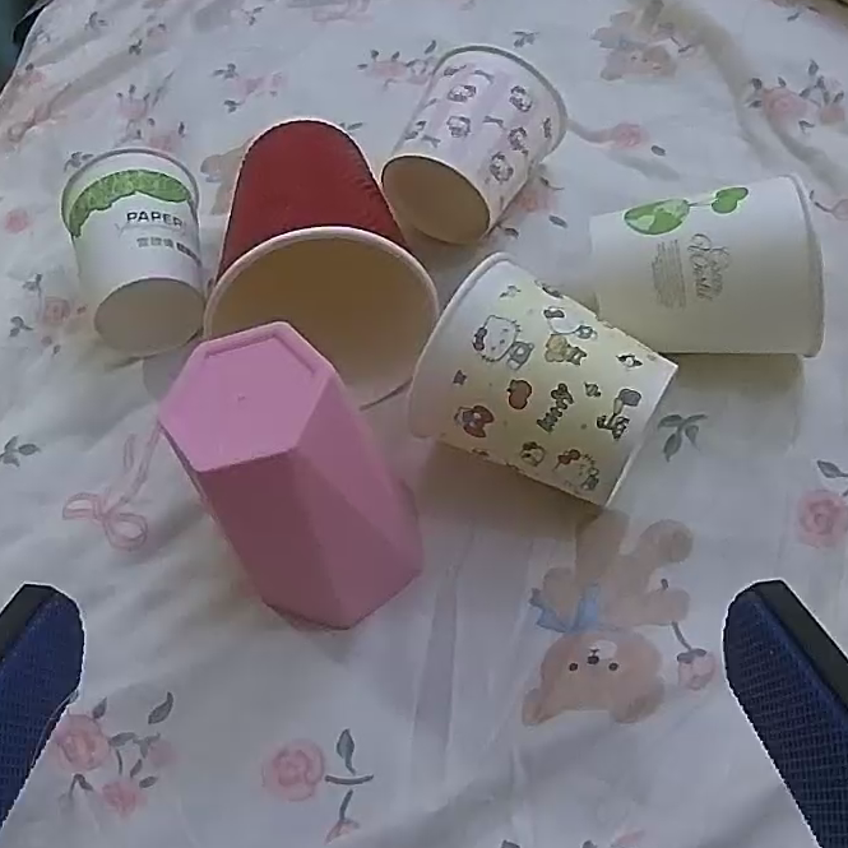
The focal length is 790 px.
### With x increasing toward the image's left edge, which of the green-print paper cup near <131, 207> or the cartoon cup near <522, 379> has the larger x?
The green-print paper cup

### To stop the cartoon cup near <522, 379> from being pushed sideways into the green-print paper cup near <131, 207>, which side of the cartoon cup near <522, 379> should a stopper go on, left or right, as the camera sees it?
Left

